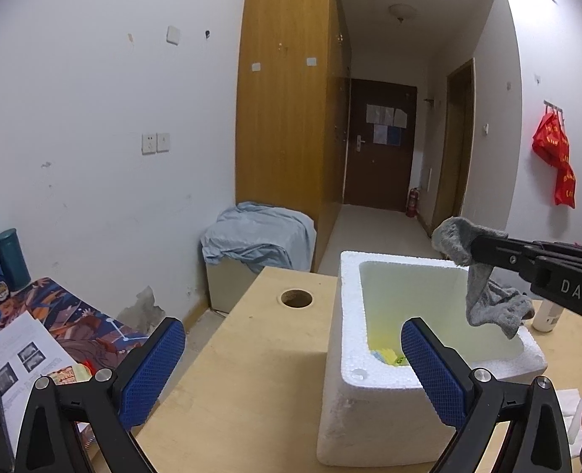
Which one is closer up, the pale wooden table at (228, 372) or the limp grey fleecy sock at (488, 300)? the limp grey fleecy sock
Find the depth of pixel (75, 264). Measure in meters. 0.634 m
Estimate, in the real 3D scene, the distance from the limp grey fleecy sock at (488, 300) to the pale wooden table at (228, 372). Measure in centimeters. 31.1 cm
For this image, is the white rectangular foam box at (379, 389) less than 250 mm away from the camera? yes
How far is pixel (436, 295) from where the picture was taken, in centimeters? 26.5 cm
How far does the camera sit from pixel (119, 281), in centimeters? 84.6 cm
